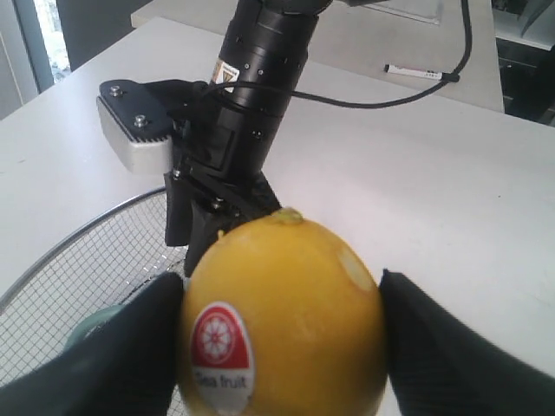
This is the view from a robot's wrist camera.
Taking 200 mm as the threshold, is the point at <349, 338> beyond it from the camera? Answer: No.
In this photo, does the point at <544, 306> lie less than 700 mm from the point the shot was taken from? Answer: Yes.
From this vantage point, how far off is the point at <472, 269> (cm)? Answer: 46.4
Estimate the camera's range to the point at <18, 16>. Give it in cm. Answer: 121.5
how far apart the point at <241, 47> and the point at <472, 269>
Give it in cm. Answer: 35.5
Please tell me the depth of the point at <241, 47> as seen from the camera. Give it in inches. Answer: 10.1
